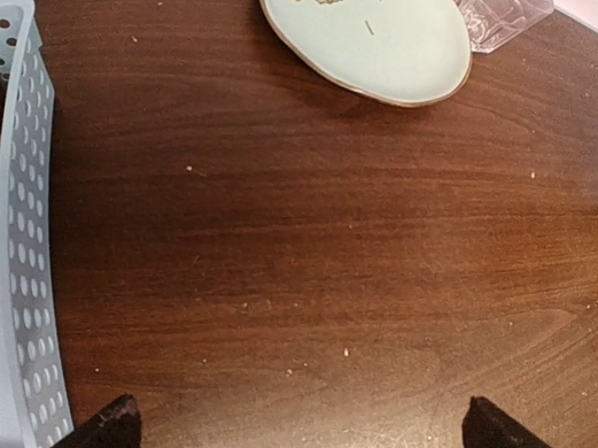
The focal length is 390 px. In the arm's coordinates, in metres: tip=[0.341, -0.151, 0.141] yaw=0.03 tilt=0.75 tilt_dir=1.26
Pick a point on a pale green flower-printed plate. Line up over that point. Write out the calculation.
Pale green flower-printed plate: at (356, 8)
Where the gripper would land: (237, 371)
Error right in the picture ≈ 0.081 m
Error up in the picture ≈ 0.283 m
Picture right, in the arm's axes = (cos(yaw), sin(yaw)) = (cos(0.03), sin(0.03)) = (1.000, 0.030)
Picture up, in the arm's axes = (-sin(yaw), cos(yaw)) = (-0.030, 1.000)
Move = error right * picture right + error up * picture up = 0.081 * (1.000, 0.030) + 0.283 * (-0.030, 1.000) = (0.073, 0.285) m
New position = tip + move = (0.341, -0.151) + (0.073, 0.285) = (0.414, 0.134) m
Distance to move = sqrt(0.073^2 + 0.285^2) = 0.294 m
Already lined up (within 0.02 m)? 0.294 >= 0.02, so no
